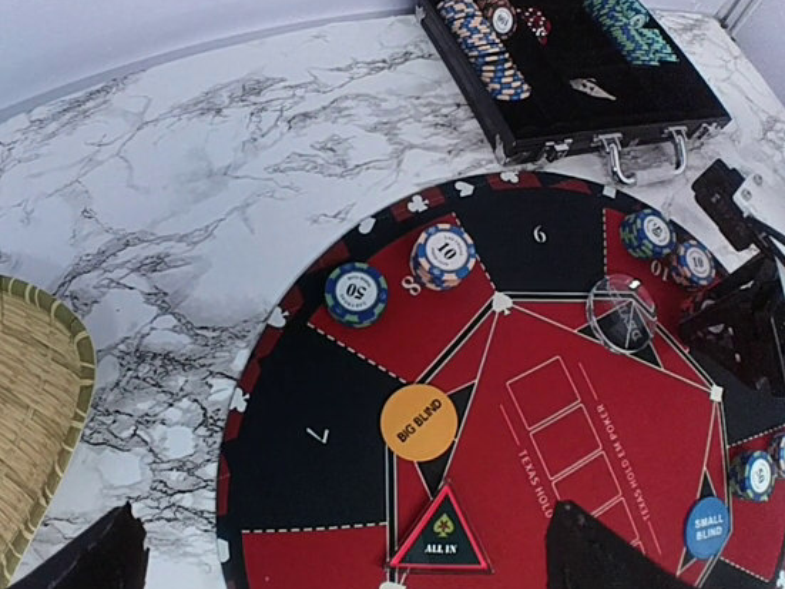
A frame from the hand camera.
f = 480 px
To centre the blue disc at (x=708, y=516) in view, should the wrist camera pan right or left? Right.
When handing tools across in bottom-to-top image order, which of the orange disc at (x=418, y=414) or the blue disc at (x=708, y=516) passes over last? The orange disc.
In the camera image, with column numbers increasing leftward, does the blue disc at (x=708, y=516) have a smaller or larger column number than the gripper? Smaller.
